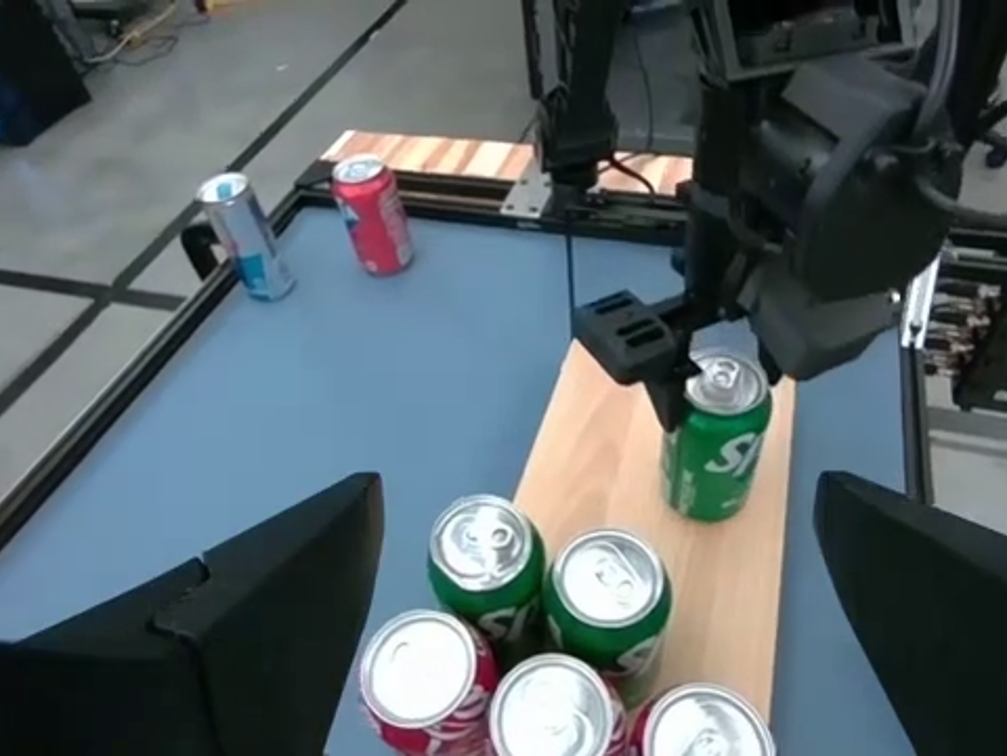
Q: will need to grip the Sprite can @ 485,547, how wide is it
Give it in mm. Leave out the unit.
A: 57
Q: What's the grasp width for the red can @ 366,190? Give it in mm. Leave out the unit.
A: 64
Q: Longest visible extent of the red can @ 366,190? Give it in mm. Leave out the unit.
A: 131
